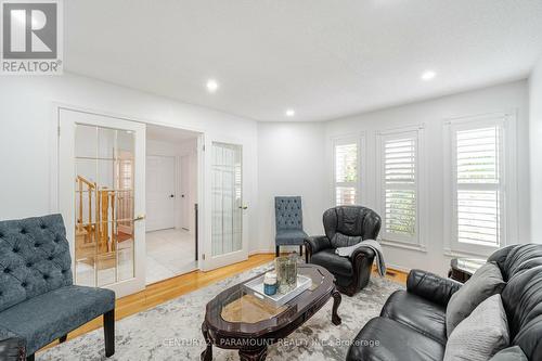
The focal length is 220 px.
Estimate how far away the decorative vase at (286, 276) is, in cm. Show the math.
Edge pixels: (284, 255), (287, 292)
True span: about 32.7 cm
Apparent span = sqrt((287 - 284)^2 + (292 - 255)^2) = 37 px
Depth = focal length * true span / apparent span = 220 * 32.7 / 37 = 194.4 cm
